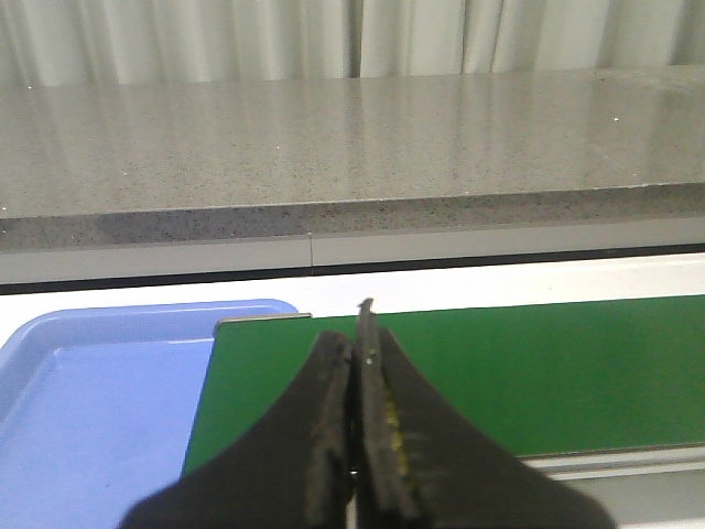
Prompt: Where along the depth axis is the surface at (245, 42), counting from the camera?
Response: approximately 1095 millimeters

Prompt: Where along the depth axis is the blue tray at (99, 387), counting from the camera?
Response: approximately 476 millimeters

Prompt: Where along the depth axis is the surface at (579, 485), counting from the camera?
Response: approximately 338 millimeters

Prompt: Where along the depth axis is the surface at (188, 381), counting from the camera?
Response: approximately 478 millimeters

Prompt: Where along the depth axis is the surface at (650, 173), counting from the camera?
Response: approximately 619 millimeters

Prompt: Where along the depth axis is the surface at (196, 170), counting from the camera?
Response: approximately 681 millimeters

